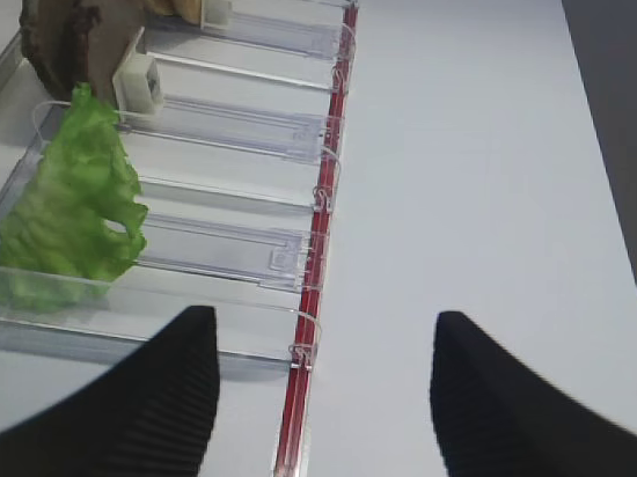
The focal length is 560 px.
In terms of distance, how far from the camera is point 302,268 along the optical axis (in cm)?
36.0

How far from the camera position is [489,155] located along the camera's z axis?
1.466 ft

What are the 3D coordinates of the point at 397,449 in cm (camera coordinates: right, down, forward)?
(4.3, 11.5, 31.3)

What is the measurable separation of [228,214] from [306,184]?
6.1cm

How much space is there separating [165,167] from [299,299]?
0.14 m

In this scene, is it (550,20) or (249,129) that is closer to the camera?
(249,129)

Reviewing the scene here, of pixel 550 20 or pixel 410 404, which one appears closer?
pixel 410 404

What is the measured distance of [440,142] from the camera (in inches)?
17.62

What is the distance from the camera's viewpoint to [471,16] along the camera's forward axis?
0.56m

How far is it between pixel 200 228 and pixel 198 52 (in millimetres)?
184

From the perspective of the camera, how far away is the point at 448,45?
523mm

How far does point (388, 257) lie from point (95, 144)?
7.60 inches

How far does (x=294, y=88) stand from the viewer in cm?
46.3

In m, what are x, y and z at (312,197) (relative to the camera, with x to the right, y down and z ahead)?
(-0.004, -0.029, 0.398)

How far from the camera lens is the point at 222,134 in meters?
0.43

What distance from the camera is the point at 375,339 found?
0.35 meters

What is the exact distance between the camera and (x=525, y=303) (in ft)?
1.23

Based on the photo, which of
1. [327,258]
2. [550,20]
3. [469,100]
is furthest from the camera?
[550,20]

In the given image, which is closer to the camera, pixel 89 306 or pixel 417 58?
pixel 89 306

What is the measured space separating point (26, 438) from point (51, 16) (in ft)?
1.17

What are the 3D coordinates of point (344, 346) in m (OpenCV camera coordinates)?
(0.016, 0.065, 0.341)

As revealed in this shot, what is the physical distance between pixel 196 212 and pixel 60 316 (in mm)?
103

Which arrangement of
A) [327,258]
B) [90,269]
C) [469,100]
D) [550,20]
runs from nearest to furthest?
[90,269], [327,258], [469,100], [550,20]
